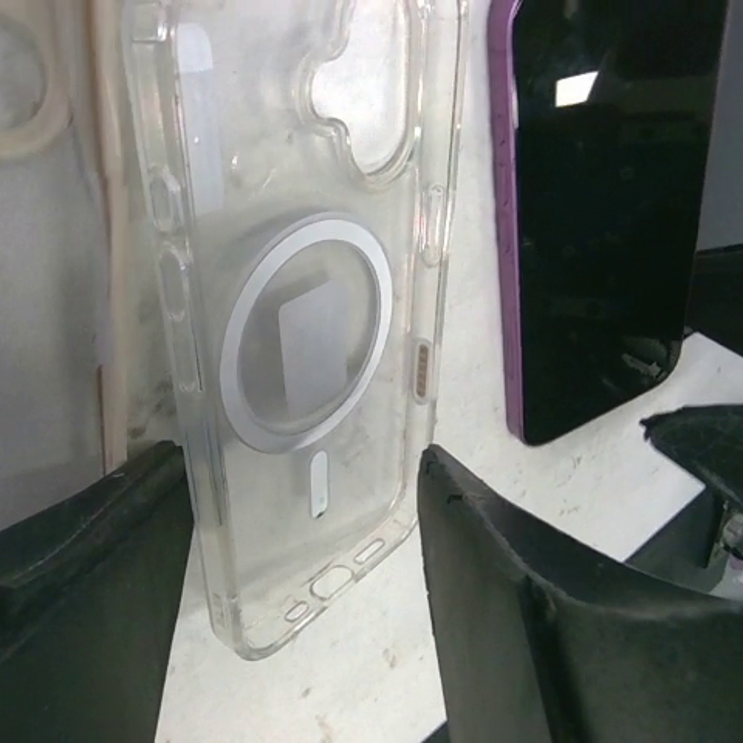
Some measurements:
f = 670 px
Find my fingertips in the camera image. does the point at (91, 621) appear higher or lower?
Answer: Lower
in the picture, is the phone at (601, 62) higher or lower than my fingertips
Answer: Higher
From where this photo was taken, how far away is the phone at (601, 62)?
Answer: Approximately 17.5 cm
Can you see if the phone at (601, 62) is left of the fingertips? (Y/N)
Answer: N
